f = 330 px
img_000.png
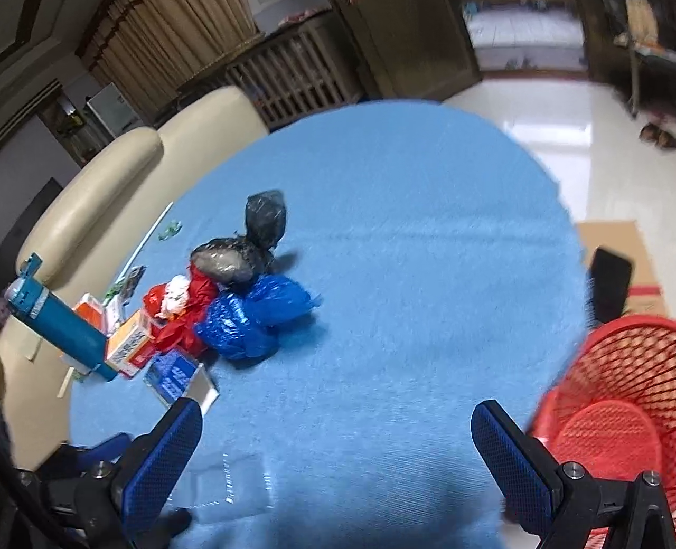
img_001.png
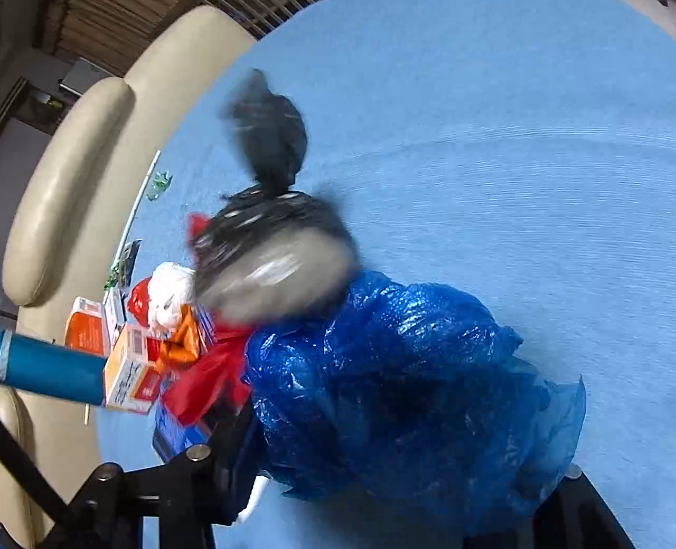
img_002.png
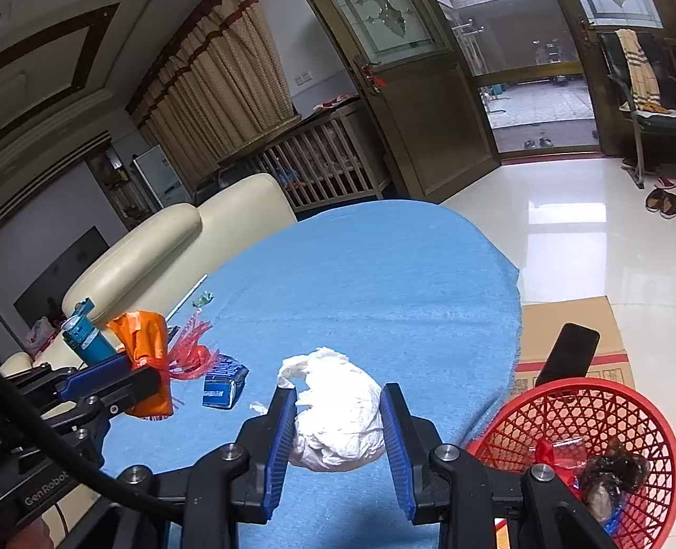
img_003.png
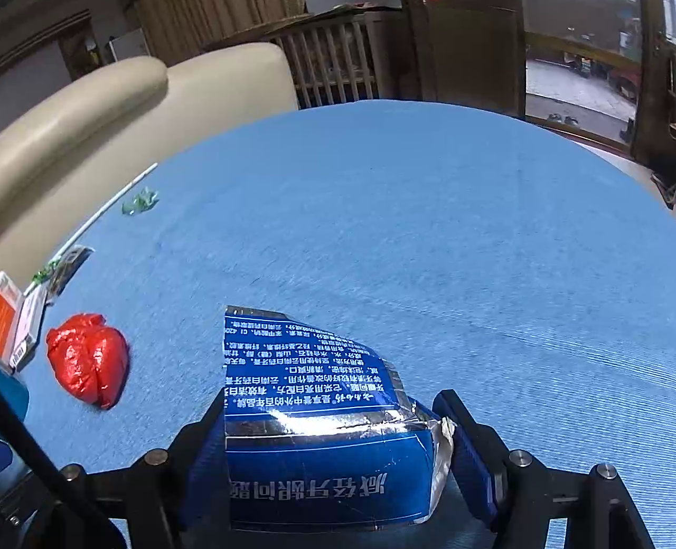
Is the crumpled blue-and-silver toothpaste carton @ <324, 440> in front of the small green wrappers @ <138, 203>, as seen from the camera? Yes
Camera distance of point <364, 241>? 8.9 inches
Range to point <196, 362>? 6.9 inches
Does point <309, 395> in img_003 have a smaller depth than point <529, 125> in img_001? Yes
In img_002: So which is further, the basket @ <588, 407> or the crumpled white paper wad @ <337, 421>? The basket
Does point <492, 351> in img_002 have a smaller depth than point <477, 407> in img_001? No
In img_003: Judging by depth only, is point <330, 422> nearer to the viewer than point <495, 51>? Yes
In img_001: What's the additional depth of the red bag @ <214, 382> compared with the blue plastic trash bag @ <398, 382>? 2.1 inches
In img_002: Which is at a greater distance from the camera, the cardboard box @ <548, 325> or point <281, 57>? Point <281, 57>
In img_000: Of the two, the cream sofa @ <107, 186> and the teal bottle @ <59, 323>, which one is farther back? The cream sofa
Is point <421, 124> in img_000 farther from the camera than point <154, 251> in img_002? No
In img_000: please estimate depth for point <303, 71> 72.0 inches
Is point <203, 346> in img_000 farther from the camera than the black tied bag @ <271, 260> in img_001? Yes
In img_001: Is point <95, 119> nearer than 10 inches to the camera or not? No
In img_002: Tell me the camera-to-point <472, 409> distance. 10.2 inches
